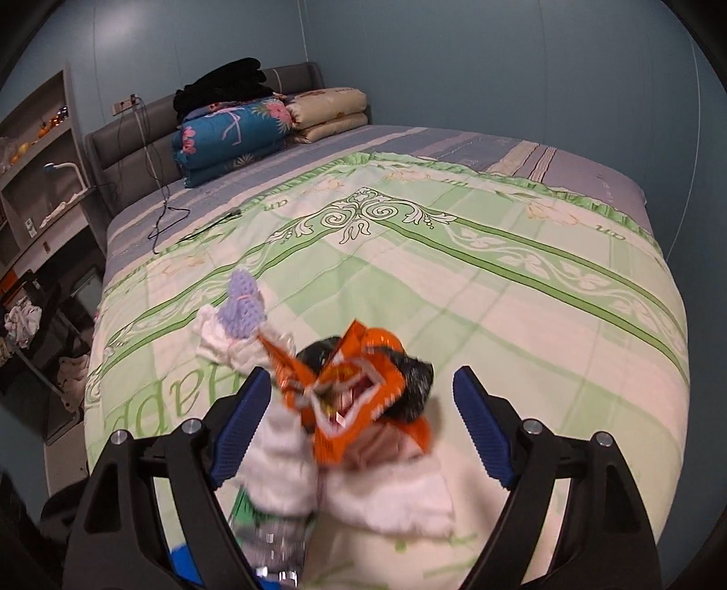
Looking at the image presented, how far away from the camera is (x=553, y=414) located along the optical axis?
0.598ft

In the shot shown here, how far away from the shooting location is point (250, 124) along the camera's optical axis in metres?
1.12

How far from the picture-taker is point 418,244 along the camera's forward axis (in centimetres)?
40.9

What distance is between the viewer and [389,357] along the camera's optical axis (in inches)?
7.97

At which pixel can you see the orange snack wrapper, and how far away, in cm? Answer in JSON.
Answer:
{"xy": [354, 390], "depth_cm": 16.4}

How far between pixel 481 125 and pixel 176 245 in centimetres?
155.9

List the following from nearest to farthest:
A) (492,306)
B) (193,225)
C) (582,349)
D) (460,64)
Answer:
(582,349) → (492,306) → (193,225) → (460,64)

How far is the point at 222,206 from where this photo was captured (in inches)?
32.69

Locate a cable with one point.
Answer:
[162,220]

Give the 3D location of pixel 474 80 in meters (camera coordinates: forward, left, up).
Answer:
(1.099, -0.607, 1.174)

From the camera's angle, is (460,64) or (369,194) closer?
(369,194)

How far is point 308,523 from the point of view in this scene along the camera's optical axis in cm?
13.0

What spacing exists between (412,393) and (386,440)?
3.7 cm

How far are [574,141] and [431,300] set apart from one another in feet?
4.50

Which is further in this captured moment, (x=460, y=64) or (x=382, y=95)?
(x=382, y=95)

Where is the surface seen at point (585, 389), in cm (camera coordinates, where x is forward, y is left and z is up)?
(18.4, -20.3, -8.6)

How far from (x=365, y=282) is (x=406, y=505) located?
0.896 ft

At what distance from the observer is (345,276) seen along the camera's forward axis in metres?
0.38

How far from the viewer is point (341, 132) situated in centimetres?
156.7
